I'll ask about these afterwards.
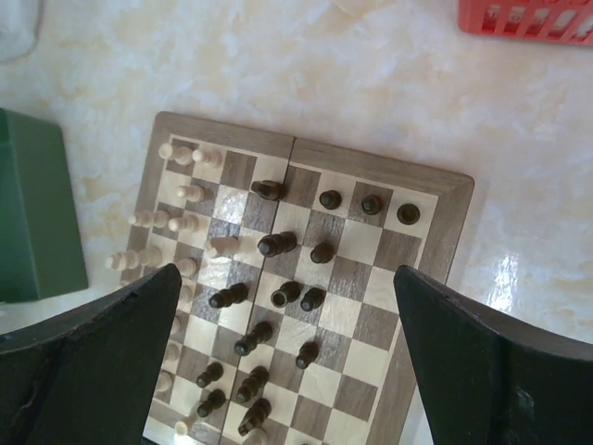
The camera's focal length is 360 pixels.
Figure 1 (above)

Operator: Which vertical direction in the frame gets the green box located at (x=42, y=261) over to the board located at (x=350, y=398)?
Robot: down
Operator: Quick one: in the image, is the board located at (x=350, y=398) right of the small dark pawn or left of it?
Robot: right
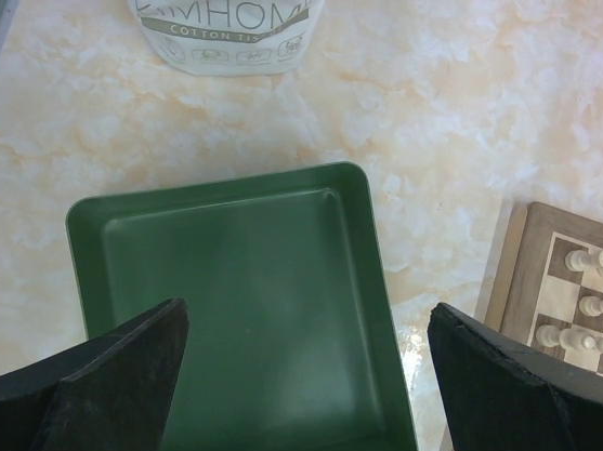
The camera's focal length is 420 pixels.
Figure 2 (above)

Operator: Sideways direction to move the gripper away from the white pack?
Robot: right
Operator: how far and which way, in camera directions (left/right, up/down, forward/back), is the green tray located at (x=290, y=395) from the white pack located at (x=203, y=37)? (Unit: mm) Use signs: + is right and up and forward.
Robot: +53, -237, +46
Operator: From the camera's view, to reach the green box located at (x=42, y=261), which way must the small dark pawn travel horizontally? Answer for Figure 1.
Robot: left
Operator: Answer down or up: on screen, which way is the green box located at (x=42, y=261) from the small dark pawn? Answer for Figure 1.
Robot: up
